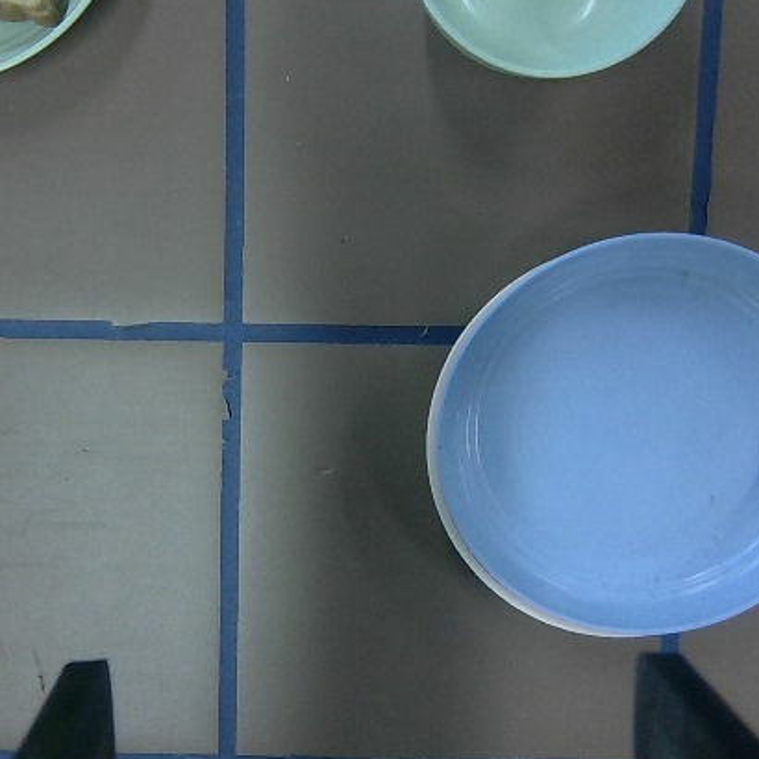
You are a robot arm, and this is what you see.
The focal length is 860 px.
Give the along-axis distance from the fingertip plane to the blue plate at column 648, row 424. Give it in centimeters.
29.1 cm.

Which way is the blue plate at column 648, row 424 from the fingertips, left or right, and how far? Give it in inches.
6.7 in right.

